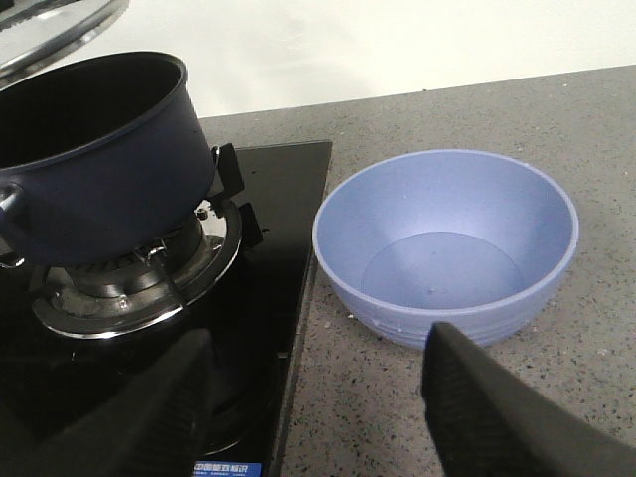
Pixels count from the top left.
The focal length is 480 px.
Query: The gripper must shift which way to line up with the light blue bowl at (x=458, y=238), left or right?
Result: right
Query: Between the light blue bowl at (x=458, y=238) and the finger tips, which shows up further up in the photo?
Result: the light blue bowl at (x=458, y=238)
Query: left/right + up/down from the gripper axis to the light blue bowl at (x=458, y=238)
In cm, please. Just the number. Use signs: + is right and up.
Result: 10.6, -6.5
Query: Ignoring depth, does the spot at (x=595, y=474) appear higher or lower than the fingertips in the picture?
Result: lower
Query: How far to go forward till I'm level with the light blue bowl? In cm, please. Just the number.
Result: 24.1
